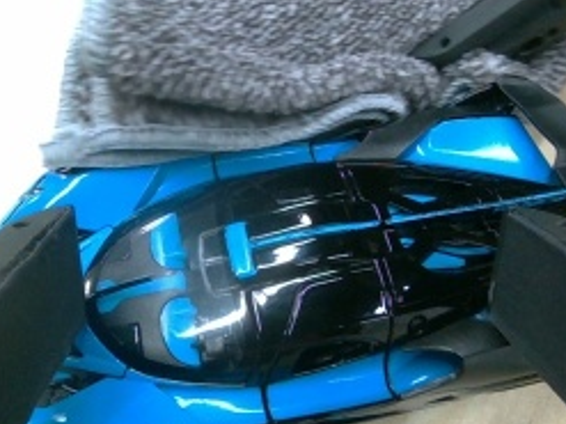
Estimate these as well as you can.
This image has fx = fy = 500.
### Quick one: depth of point x=521, y=347? (Unit: cm) Tell me briefly.
Estimated at 8.5 cm.

### the depth at point x=521, y=131? (Unit: cm) Tell me briefly.
It's about 12.3 cm away.

### Does the gap between the lens and point x=484, y=166 exceed 20 cm? Answer yes or no.
No.

### depth of point x=124, y=193
(Unit: cm) Tell me briefly.
Its depth is about 10.9 cm.

### Would you say point x=548, y=326 or point x=46, y=12 is farther from the camera? Tell me briefly.
Point x=46, y=12 is further.

### Tell me the distance between the camera and point x=278, y=255. (Unit: cm) Tell me briefly.
I'd estimate 9.5 cm.

### how far point x=278, y=255 from point x=124, y=193
(Unit: cm) Tell me briefly.
My estimate is 3.9 cm.

### In three-dimensional space, how far apart are point x=521, y=131 and point x=484, y=166? (Unit: cm) Tell me briefly.
Just about 1.3 cm.

